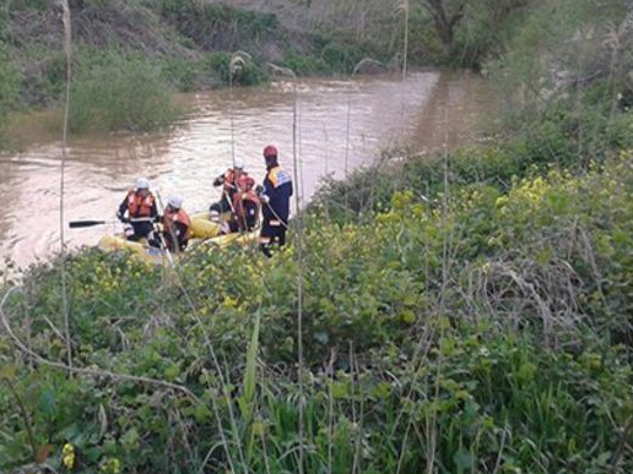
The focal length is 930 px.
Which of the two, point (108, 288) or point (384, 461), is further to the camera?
point (108, 288)

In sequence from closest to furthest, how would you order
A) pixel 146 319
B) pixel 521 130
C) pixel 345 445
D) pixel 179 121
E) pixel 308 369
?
pixel 345 445
pixel 308 369
pixel 146 319
pixel 521 130
pixel 179 121

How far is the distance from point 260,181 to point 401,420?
1314 centimetres

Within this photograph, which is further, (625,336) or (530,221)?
(530,221)

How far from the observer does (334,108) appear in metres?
25.3

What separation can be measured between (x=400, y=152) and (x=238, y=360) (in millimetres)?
8796

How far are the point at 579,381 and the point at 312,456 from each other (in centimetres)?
123

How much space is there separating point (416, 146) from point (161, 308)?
1583cm

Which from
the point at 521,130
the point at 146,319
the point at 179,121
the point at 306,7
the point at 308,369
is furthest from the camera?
the point at 306,7

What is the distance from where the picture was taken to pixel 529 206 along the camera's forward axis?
5.61 m

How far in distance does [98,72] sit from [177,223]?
502 inches

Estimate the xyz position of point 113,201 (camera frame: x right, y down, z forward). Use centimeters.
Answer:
(-348, -61, 1573)

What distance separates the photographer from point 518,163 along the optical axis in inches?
485

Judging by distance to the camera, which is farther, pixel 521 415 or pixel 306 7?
pixel 306 7

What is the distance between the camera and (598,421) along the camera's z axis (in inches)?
142

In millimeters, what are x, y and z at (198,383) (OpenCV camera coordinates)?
(-467, 581, 3640)

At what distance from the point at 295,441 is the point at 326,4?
36.9 meters

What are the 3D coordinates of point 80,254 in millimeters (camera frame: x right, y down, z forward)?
(-2257, 165, 8748)

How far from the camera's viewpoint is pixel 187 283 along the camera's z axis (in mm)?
5351

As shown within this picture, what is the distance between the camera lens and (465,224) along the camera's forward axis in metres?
5.47

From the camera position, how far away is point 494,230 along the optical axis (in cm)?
535

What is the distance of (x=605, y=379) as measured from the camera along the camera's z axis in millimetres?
3740

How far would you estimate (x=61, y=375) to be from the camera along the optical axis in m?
3.68
